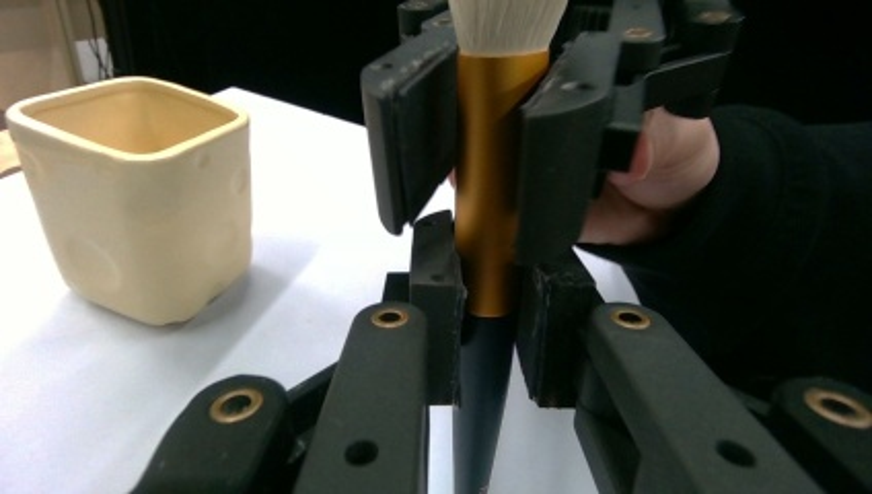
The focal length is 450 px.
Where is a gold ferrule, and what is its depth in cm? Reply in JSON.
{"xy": [486, 206], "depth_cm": 8.3}
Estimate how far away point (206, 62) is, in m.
1.130
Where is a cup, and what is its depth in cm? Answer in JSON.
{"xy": [132, 194], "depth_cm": 20.0}
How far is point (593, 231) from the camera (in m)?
0.205
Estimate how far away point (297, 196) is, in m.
0.393
